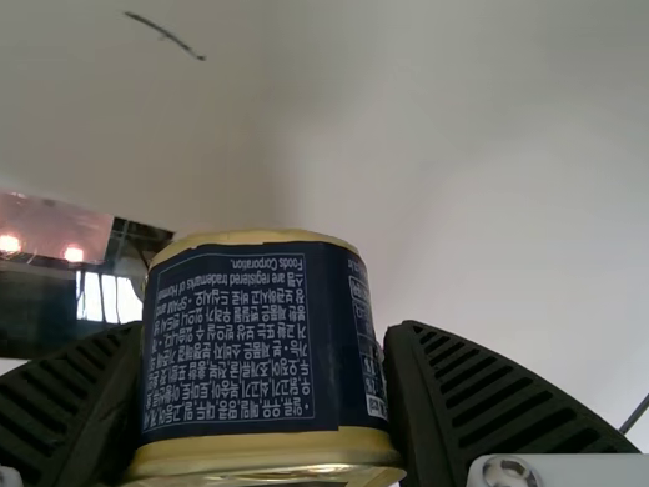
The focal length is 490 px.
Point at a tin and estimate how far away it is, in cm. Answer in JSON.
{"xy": [251, 344], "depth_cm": 9.5}
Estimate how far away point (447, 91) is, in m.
0.170
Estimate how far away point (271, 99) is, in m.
0.149
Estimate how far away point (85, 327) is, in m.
0.167
